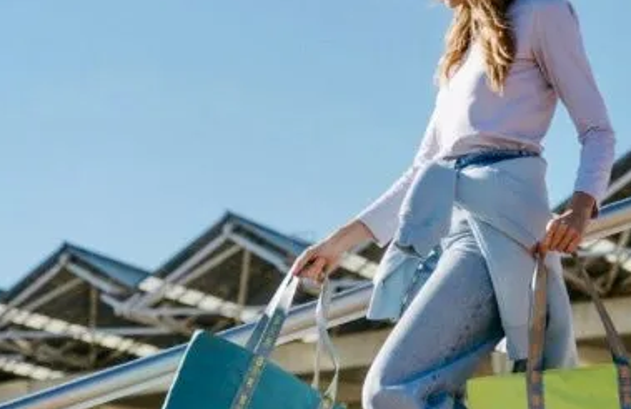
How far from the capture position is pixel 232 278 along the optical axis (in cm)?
2867

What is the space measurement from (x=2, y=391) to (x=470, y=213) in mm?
32261

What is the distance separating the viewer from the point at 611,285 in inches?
1029

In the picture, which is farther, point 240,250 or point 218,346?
point 240,250

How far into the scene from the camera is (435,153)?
13.5 feet

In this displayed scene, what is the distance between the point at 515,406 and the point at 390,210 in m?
0.63

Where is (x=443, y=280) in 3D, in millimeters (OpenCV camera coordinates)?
(226, 133, 3849)

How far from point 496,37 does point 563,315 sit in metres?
0.51

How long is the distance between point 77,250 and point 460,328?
26539mm

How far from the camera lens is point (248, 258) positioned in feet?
91.4

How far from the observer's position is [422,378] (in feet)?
12.5

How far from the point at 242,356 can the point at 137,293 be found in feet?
83.5

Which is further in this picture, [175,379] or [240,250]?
[240,250]

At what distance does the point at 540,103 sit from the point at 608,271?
22.0 metres

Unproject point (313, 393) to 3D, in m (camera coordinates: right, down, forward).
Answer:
(0.00, 0.34, 3.96)

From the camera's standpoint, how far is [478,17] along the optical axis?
395cm

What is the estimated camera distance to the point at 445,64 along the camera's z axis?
13.6ft

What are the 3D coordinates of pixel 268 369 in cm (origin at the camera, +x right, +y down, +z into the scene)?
(-8, 30, 391)

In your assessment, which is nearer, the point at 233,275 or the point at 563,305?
the point at 563,305

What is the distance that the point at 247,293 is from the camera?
28815 mm

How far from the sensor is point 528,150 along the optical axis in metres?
3.96
